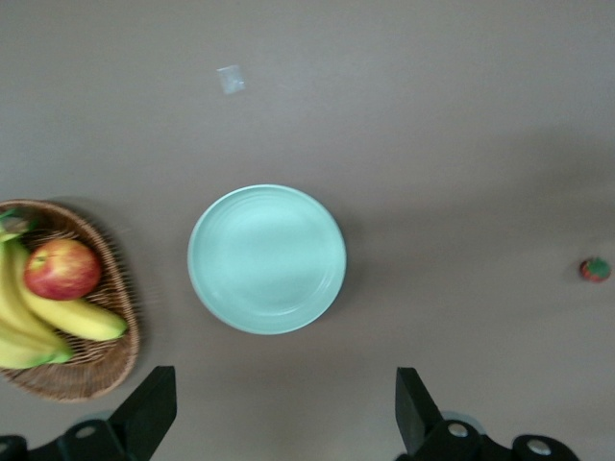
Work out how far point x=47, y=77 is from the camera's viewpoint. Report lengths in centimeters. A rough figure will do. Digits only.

44

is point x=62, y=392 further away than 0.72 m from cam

no

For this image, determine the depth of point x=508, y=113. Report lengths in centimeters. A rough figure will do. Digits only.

46

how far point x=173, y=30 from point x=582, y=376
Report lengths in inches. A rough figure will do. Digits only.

29

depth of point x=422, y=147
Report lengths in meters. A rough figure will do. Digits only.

0.47

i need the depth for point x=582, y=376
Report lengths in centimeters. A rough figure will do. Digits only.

54

